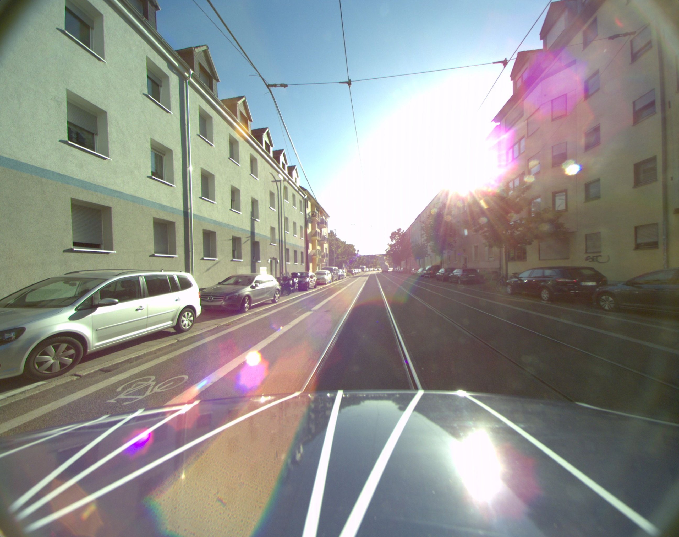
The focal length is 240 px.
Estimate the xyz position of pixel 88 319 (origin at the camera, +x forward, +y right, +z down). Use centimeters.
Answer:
(412, -437, 84)

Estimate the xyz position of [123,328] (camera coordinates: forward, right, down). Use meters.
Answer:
(4.71, -4.30, 1.13)

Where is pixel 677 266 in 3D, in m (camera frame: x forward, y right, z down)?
(8.94, 12.64, -0.18)

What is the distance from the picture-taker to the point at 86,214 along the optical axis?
743 cm

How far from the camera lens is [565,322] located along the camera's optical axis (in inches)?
274

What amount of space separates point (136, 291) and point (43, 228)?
381 cm

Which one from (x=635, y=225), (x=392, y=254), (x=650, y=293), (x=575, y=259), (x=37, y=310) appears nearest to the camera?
(x=37, y=310)

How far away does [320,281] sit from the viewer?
2367 centimetres

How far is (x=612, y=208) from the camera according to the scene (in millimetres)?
11379

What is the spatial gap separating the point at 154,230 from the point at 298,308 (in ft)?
22.1

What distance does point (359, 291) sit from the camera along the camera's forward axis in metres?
17.3

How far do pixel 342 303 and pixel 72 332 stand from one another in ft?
29.4

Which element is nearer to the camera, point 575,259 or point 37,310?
point 37,310

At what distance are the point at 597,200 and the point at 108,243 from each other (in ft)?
70.1

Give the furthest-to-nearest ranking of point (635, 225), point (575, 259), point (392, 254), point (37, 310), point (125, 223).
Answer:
point (392, 254), point (575, 259), point (635, 225), point (125, 223), point (37, 310)

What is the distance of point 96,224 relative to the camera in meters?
7.68

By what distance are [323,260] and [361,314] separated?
34103 millimetres

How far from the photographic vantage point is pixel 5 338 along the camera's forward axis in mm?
3282

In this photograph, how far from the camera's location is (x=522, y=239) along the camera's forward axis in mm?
14409

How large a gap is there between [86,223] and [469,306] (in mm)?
13755

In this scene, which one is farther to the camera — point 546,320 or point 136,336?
point 546,320

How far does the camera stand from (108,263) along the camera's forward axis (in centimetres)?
770

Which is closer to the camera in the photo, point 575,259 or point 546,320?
point 546,320
